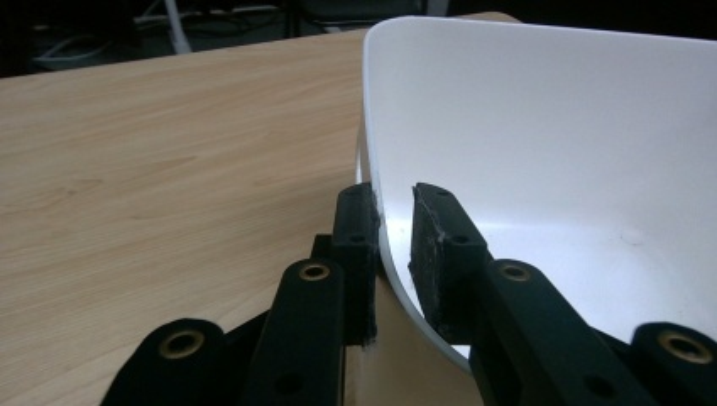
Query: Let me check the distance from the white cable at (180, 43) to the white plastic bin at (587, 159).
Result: 1.811 m
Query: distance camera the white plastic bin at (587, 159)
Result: 0.257 m
